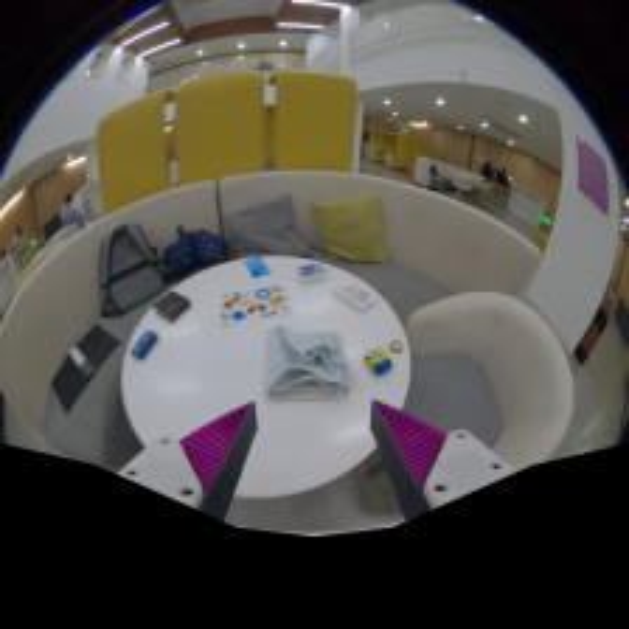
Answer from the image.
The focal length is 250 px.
Can the hand, opened 20 centimeters, get around the yellow cushion at pixel column 352, row 231? (Y/N) -> N
How far is the yellow cushion at pixel column 352, row 231 from me, looking through this camera? In centimeters, please. -> 134 centimeters
